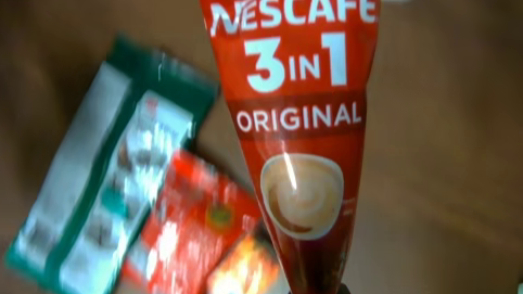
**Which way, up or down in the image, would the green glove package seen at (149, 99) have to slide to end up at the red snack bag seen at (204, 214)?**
Down

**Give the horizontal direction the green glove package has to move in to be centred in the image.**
Right

